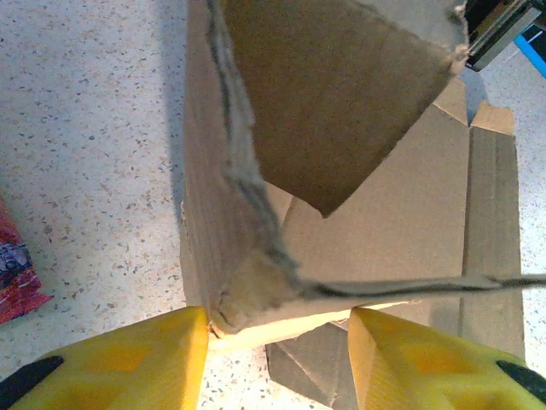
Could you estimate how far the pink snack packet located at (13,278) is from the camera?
14.4 cm.
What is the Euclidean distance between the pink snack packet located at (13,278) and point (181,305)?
8.1 cm.
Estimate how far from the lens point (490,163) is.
35.5 cm.
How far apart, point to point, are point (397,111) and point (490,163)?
36.0 cm.
